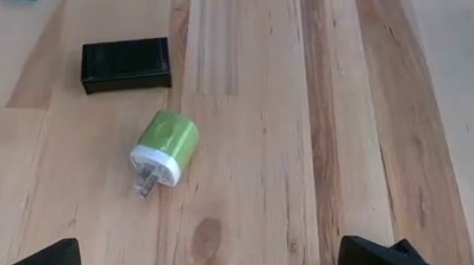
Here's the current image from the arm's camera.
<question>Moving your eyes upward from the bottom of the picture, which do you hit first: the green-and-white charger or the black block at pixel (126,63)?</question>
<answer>the green-and-white charger</answer>
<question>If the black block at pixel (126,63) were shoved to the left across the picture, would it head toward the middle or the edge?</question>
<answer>the edge</answer>
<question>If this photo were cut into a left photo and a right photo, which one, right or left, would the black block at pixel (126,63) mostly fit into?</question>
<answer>left</answer>
